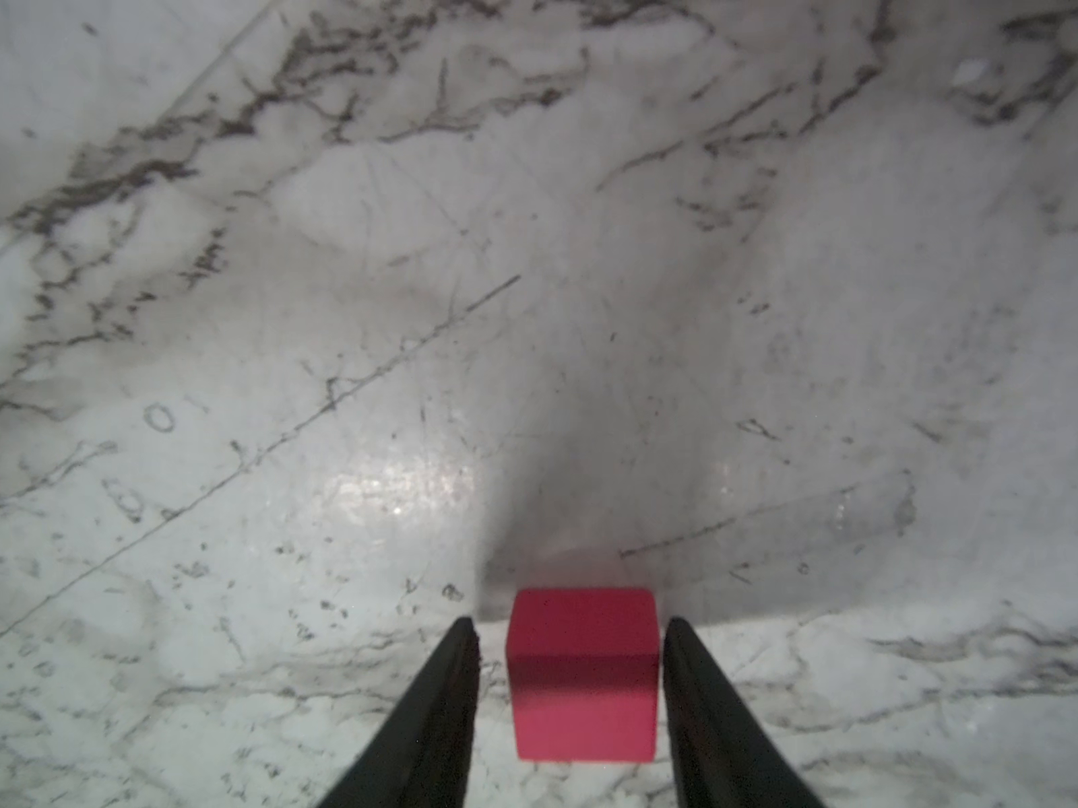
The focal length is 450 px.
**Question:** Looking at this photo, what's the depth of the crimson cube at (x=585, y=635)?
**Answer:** 8.9 cm.

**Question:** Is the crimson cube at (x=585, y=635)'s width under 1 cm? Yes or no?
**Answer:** No.

